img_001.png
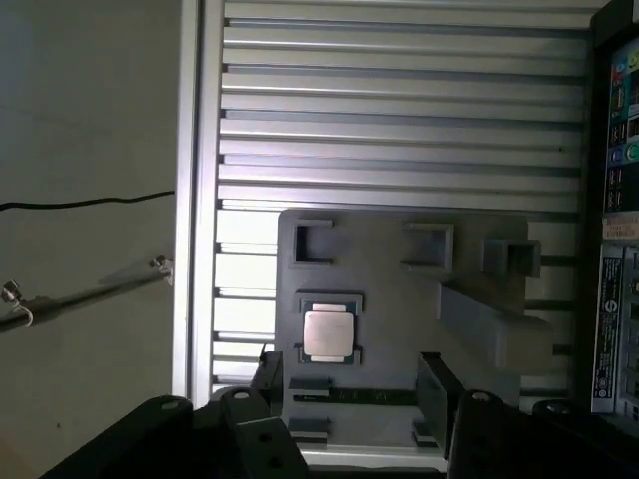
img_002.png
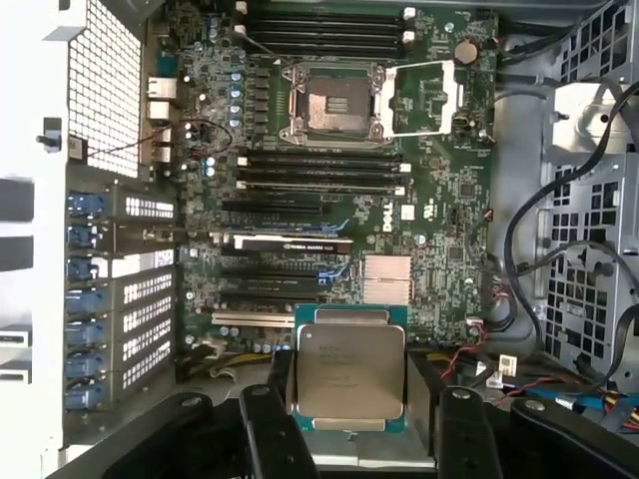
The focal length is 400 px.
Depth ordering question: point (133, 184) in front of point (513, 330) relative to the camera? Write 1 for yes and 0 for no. 1
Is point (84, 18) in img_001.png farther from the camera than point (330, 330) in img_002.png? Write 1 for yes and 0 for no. 1
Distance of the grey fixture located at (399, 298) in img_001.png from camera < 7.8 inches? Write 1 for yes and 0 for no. 0
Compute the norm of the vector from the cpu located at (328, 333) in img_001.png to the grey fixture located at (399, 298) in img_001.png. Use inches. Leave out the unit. 3
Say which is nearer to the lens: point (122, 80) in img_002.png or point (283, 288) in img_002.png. point (122, 80) in img_002.png
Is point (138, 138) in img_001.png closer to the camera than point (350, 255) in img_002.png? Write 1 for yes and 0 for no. 0
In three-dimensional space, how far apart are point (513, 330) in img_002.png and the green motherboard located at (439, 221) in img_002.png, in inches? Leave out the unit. 5
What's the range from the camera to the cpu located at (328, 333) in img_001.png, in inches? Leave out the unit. 13
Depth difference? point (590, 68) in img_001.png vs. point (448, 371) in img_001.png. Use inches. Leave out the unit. 8
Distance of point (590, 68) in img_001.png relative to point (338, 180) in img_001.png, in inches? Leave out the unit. 9
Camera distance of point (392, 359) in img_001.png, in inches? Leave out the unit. 14
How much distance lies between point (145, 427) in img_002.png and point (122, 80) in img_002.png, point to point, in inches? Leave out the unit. 11
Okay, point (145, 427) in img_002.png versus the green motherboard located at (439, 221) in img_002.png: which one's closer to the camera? point (145, 427) in img_002.png
